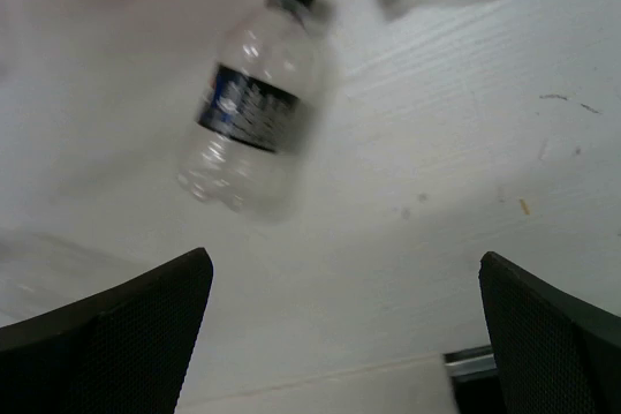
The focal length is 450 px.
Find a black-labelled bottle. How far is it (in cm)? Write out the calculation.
Pixel: (234, 159)
Endpoints: (216, 75), (300, 103)
Span in pixels = sqrt((300 - 216)**2 + (103 - 75)**2) = 89 px
Real span ~ 5.5 cm
Depth = focal length * real span / span in pixels = 450 * 5.5 / 89 = 27.8 cm
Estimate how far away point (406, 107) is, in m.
0.300
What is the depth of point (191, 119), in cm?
34.8
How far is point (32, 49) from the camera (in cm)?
38.8
